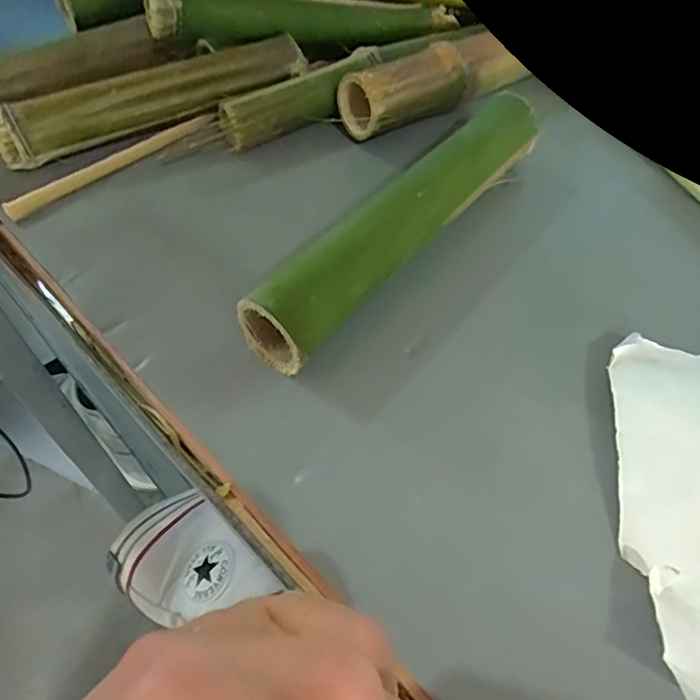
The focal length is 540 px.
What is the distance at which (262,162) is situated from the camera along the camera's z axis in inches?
11.41

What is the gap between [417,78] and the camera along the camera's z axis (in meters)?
0.28

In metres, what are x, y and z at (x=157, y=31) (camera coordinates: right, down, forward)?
(-0.099, -0.163, 0.288)

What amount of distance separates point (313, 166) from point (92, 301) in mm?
135

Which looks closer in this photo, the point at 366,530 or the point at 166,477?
the point at 366,530

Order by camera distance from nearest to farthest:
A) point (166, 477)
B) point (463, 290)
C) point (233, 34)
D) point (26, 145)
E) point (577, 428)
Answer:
point (577, 428) < point (463, 290) < point (26, 145) < point (233, 34) < point (166, 477)

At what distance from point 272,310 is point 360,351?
3.8cm

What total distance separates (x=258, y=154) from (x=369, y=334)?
140 millimetres

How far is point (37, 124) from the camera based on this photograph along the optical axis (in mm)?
265

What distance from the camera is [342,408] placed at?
0.20 meters

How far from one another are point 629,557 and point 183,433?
6.08 inches

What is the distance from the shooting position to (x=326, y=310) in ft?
0.64

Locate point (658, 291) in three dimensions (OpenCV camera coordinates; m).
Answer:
(0.137, -0.026, 0.236)

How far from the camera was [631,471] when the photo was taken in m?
0.17

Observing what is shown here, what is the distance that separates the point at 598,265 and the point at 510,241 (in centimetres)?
4.2

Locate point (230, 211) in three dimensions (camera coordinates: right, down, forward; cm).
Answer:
(-5.8, -6.7, 26.9)

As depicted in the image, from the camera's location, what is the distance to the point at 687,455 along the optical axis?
0.17 meters

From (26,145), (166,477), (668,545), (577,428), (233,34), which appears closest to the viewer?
(668,545)

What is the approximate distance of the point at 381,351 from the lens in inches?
8.12

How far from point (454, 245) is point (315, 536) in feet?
0.44

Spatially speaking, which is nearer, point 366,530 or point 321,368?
point 366,530

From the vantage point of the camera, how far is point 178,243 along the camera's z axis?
252 millimetres

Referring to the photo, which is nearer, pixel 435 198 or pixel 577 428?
pixel 577 428
